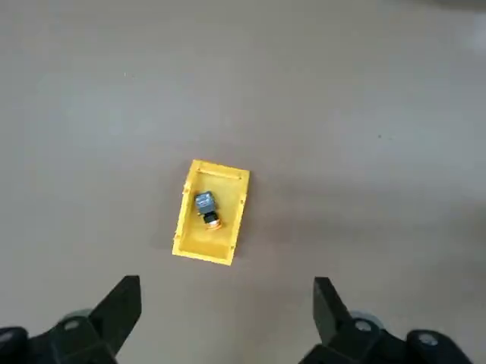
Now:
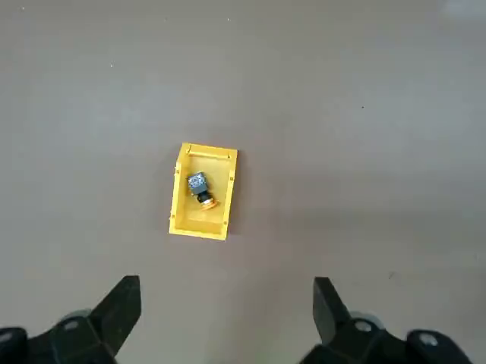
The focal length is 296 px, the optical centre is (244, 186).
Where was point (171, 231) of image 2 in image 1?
[174, 252]
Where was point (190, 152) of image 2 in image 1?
[200, 169]
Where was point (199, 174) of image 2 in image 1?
[207, 193]
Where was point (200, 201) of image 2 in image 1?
[207, 221]
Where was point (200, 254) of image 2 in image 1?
[203, 276]
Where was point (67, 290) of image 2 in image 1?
[60, 307]
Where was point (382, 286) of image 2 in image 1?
[390, 318]
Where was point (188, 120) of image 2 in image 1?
[199, 137]
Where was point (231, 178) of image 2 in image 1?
[242, 201]
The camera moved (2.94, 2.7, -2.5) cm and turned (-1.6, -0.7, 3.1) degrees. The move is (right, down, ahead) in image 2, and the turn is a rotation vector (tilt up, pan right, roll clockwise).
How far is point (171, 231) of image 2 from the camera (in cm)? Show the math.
In image 1: (174, 252)
Lens distortion: small
Without the rotation = (174, 252) rotated by (1.6, 0.7, -3.1) degrees = (182, 247)
Disparity in y = 247 − 231 = 16 px
Pixels from centre = 247 − 186 = 61 px
Depth = (focal length × move down − pixels from centre × move ahead) ÷ disparity = (296 × 2.7 − 61 × (-2.5)) ÷ 16 = (799.2 − (-152.5)) ÷ 16 = 951.7 ÷ 16 = 59.5 cm
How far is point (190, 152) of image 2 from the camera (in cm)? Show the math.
In image 1: (200, 169)
Lens distortion: small
Without the rotation = (200, 169) rotated by (1.6, 0.7, -3.1) degrees = (203, 163)
Disparity in x = 203 − 190 = 13 px
Pixels from centre = 203 − 244 = -41 px
Depth = (focal length × move right − pixels from centre × move ahead) ÷ disparity = (296 × 2.94 − (-41) × (-2.5)) ÷ 13 = (870.24 − 102.5) ÷ 13 = 767.74 ÷ 13 = 59.1 cm
